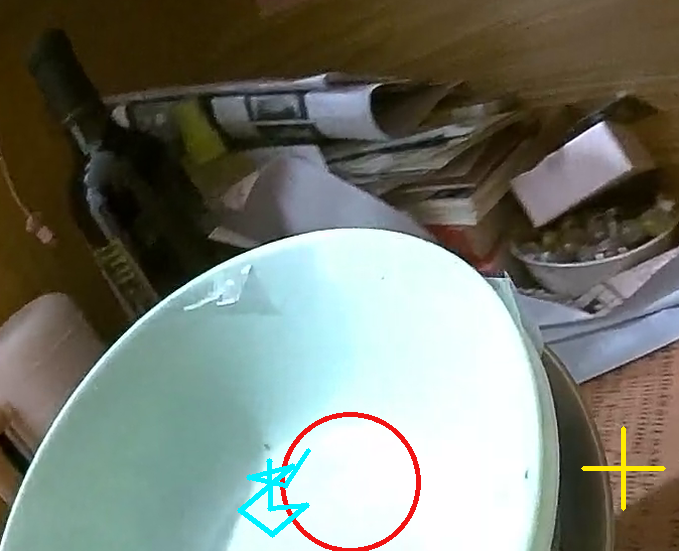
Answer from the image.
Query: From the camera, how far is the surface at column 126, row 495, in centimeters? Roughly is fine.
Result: 17 centimeters.
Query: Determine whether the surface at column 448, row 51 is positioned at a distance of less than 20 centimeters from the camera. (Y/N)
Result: N.
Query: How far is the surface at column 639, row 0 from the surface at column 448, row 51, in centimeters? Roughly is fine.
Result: 14 centimeters.
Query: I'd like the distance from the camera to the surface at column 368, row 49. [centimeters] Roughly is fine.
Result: 46 centimeters.
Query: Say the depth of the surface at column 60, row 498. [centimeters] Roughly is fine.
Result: 16 centimeters.
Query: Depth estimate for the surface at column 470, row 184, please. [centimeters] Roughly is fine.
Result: 35 centimeters.
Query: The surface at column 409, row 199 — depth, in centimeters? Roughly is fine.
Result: 37 centimeters.
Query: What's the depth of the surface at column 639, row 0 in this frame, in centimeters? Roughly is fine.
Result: 33 centimeters.
